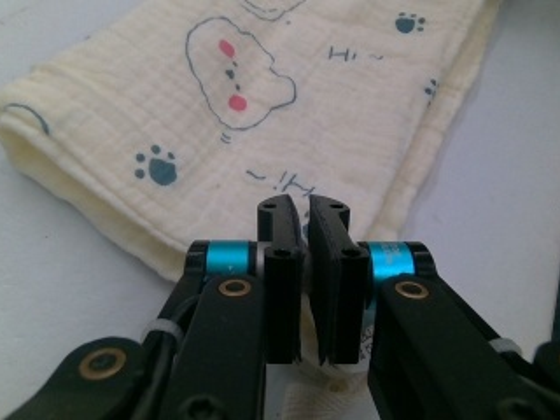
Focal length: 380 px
Prompt: How far off is the spot at (156, 25) from whoever took this picture? (Unit: centimeters)
Response: Roughly 16.3 cm

Prompt: How far away does the spot at (139, 282) sit from the point where this was shot? (Unit: centimeters)
Response: Roughly 12.0 cm

Prompt: Out of the spot at (406, 261) and the spot at (6, 345), which one is the farther away?
Response: The spot at (6, 345)

